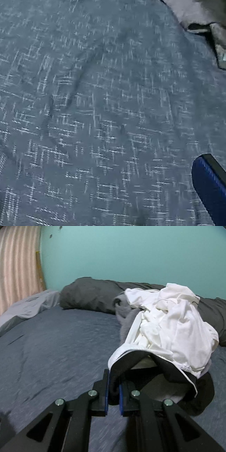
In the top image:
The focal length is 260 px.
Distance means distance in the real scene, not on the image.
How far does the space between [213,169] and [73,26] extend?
260mm

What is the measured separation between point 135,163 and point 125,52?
5.89 inches

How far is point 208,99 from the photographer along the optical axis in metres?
0.320

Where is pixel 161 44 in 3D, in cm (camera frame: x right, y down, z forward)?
(7.2, -9.9, 36.0)

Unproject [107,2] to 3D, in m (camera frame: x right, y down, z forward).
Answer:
(-0.007, -0.172, 0.374)

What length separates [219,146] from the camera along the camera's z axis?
10.80 inches

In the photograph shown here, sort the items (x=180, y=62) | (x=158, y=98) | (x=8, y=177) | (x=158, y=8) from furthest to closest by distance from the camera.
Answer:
(x=158, y=8)
(x=180, y=62)
(x=158, y=98)
(x=8, y=177)

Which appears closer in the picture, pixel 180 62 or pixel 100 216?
pixel 100 216

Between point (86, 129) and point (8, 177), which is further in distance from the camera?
point (86, 129)

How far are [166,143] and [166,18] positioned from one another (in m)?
0.263

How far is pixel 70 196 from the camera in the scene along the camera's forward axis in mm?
181

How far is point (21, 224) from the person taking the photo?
15.5cm

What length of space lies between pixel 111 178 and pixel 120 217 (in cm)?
3.4

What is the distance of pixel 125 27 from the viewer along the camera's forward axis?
34.7 centimetres

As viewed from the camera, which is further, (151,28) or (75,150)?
(151,28)

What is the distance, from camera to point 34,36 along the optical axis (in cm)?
26.7

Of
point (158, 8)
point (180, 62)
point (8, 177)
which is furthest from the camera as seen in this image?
point (158, 8)

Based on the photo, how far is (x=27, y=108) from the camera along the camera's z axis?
0.688 ft

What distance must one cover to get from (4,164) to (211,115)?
24.1cm

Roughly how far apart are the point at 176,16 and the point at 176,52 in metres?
0.125

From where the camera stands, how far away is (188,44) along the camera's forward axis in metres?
0.392

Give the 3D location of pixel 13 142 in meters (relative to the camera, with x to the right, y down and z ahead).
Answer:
(-0.076, 0.024, 0.186)

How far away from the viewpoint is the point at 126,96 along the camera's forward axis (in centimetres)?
26.6
